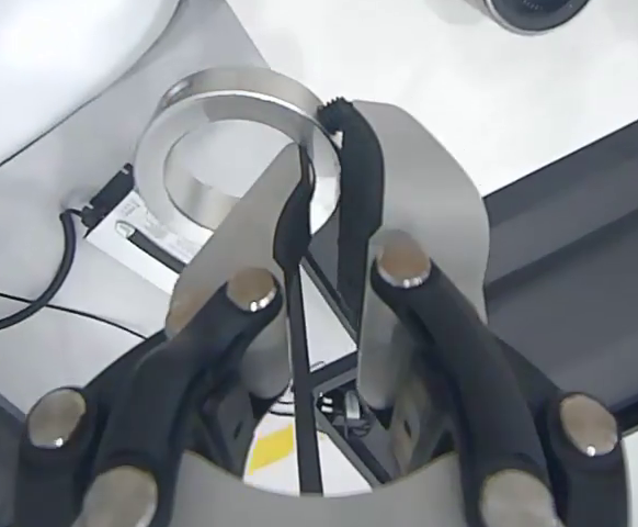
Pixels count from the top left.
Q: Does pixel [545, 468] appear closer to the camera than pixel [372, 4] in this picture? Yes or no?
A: Yes.
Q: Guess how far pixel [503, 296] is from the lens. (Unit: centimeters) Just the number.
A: 65.8
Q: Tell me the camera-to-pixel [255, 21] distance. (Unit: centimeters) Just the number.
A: 25.1
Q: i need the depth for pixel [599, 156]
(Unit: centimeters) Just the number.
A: 95.9
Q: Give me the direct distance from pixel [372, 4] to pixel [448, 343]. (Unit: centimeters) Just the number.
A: 22.0
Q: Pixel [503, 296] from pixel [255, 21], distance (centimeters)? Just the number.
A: 50.8
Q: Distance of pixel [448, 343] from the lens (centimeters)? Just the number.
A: 8.0
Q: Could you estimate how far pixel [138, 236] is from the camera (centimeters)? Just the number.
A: 93.3
